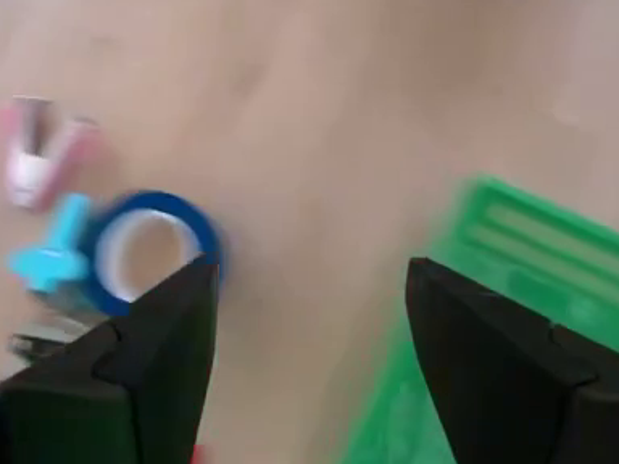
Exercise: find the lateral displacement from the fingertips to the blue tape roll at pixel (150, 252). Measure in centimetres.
7.0 cm left.

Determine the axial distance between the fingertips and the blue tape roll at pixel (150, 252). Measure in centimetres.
13.8 cm.

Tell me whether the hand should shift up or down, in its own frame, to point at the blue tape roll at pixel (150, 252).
Down.

